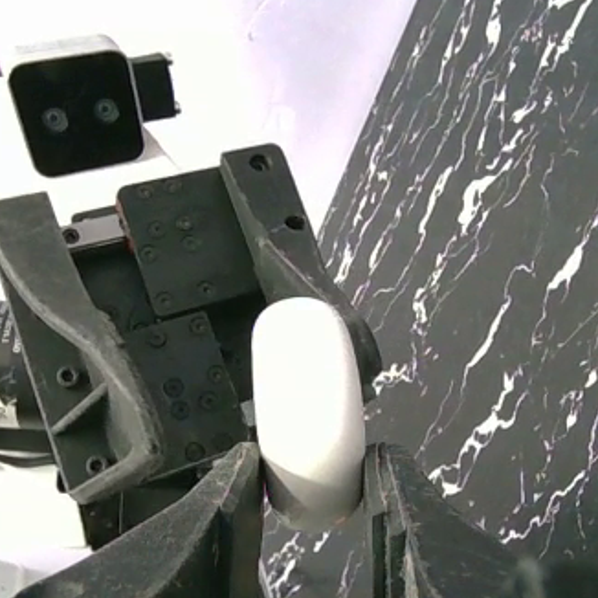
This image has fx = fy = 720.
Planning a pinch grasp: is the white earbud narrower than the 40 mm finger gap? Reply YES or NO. YES
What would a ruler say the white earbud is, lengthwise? 47 mm
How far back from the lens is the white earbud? 142 mm
